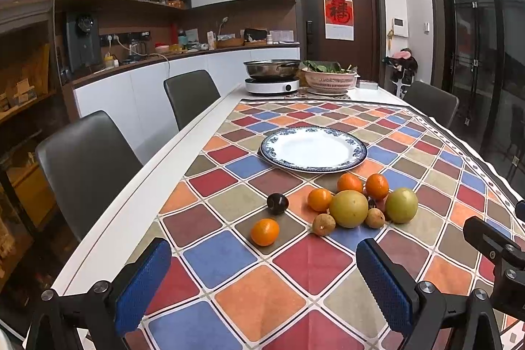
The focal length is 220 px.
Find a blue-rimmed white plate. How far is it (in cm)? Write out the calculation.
Location: (313, 149)
Edges: (261, 143), (366, 155)
Apparent span = sqrt((366 - 261)^2 + (155 - 143)^2) = 106 px
Actual span: about 21.4 cm
Depth = focal length * actual span / apparent span = 220 * 21.4 / 106 = 44.4 cm
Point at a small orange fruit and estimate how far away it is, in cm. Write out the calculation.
Location: (265, 231)
Edges: (256, 244), (273, 219)
Apparent span = sqrt((273 - 256)^2 + (244 - 219)^2) = 30 px
Actual span: about 3.5 cm
Depth = focal length * actual span / apparent span = 220 * 3.5 / 30 = 25.7 cm
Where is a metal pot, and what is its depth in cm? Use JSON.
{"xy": [265, 70], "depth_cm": 88.0}
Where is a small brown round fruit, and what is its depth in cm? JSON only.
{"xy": [324, 223], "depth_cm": 25.2}
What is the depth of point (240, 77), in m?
1.994
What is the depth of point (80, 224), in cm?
52.8
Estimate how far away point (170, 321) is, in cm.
17.3
